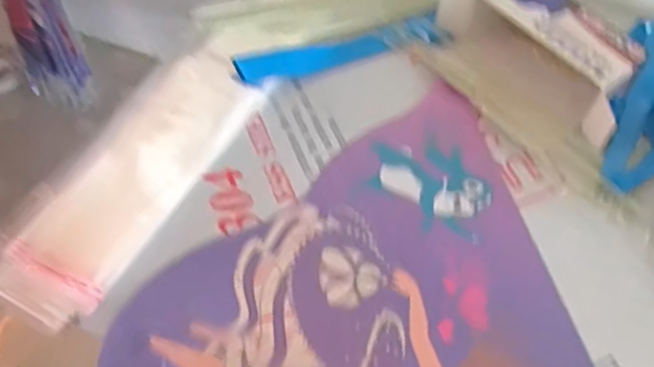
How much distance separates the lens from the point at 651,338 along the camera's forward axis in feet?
1.934

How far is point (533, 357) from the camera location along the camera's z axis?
57.7cm

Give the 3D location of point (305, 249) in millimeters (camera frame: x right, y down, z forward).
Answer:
(-23, 71, 639)

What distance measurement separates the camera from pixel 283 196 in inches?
26.58

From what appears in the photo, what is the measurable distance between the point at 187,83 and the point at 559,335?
511mm

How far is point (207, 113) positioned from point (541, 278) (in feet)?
1.394

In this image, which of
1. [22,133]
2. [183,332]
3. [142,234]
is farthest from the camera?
[22,133]

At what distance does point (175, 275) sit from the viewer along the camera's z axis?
61.4 centimetres

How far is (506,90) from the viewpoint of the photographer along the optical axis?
769 mm

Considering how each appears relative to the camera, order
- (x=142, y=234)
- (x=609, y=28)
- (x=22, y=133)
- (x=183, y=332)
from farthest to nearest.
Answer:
(x=22, y=133) → (x=609, y=28) → (x=142, y=234) → (x=183, y=332)

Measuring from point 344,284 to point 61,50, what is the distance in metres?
0.890

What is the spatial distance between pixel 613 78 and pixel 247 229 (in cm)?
46.5

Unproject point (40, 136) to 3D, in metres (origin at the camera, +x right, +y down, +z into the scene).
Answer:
(-0.590, -0.096, 1.257)

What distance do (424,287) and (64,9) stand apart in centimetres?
96.4

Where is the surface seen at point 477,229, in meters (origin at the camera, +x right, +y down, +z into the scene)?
(0.168, 0.051, 0.654)

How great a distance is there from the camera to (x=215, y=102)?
28.61 inches

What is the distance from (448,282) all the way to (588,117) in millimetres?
291

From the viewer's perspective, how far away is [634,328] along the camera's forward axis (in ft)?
1.954

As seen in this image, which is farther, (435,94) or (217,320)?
(435,94)

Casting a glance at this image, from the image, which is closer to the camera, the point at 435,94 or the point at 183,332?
the point at 183,332

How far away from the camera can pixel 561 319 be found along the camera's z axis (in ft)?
1.961

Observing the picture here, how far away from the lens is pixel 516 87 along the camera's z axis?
77.1cm

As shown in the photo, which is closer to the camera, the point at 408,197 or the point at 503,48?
the point at 408,197
